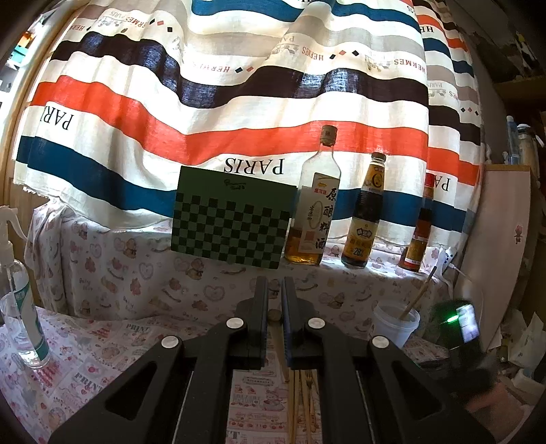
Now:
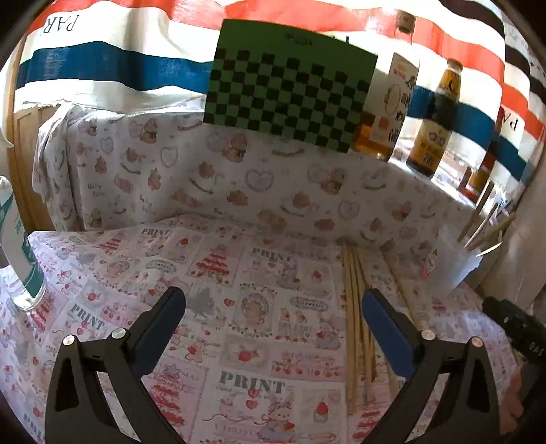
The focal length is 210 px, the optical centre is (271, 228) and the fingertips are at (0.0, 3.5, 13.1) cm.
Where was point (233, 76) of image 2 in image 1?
[189, 216]
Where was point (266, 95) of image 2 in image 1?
[213, 231]
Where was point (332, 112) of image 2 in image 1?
[262, 240]
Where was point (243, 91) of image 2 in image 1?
[197, 228]
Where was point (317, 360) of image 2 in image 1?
[264, 418]
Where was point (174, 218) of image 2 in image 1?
[152, 318]
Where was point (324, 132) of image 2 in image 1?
[257, 256]
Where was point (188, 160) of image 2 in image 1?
[160, 275]
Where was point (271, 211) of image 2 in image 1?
[225, 315]
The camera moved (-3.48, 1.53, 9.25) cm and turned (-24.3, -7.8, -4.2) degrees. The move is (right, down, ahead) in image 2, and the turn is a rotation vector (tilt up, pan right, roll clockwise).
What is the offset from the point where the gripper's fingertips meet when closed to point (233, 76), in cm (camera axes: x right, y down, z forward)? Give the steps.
Same point in image 1: (189, 216)
Lens distortion: too large to triangulate
Depth by eye ≈ 17.8 cm
Right of the camera ≈ -4.1 cm
Down from the camera ≈ -16.1 cm
Offset = (right, down, depth) - fingertips = (-4.1, -16.1, 17.8) - (0.0, 3.5, 13.1) = (-4.1, -19.6, 4.7) cm
If I closed now, would that point be between the fingertips? no
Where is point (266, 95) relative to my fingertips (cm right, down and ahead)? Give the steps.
Same point in image 1: (213, 231)
Lens distortion: too large to triangulate
Depth by eye ≈ 19.1 cm
Right of the camera ≈ -0.6 cm
Down from the camera ≈ -14.1 cm
Offset = (right, down, depth) - fingertips = (-0.6, -14.1, 19.1) - (0.0, 3.5, 13.1) = (-0.6, -17.6, 6.0) cm
If I closed now, would that point be between the fingertips? no
